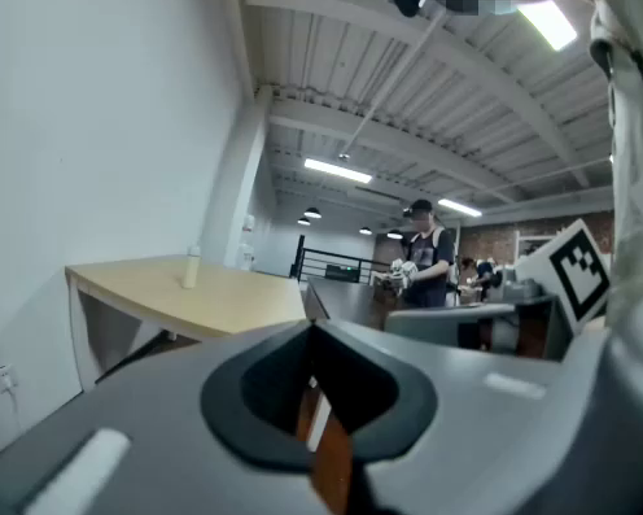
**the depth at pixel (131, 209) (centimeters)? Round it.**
73

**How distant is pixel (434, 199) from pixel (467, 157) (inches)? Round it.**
74

